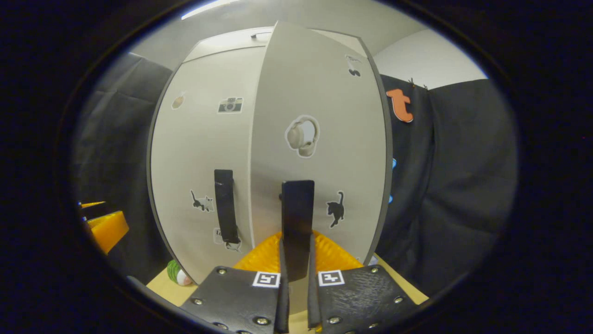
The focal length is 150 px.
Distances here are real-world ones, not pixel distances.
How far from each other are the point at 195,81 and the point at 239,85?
0.13 meters

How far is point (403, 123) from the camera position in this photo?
2.510 ft

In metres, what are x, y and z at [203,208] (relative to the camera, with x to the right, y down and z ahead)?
(-0.185, 0.086, 0.242)

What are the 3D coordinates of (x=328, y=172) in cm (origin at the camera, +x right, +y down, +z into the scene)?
(5.2, 0.4, 24.0)

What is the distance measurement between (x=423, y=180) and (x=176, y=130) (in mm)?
1285

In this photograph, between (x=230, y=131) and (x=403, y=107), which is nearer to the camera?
(x=230, y=131)

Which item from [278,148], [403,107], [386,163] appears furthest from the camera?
[403,107]

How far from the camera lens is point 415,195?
795 mm

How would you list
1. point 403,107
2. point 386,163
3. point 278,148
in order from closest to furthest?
1. point 278,148
2. point 386,163
3. point 403,107

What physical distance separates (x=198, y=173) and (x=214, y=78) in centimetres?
23.5

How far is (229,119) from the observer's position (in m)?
0.24

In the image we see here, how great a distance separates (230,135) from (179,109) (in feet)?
0.53

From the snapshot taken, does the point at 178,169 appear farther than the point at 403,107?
No

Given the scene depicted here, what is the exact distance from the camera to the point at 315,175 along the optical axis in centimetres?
23.5

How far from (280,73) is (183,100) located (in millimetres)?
220

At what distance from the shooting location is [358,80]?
0.806 feet

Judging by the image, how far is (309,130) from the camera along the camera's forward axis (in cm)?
23.1

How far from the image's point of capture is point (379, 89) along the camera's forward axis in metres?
0.25

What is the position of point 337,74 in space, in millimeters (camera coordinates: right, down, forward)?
(83, -224, 237)

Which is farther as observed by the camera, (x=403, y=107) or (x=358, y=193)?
(x=403, y=107)

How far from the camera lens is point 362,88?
0.813 ft

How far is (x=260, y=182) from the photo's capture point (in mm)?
217

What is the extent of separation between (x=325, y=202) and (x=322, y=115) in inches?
6.55
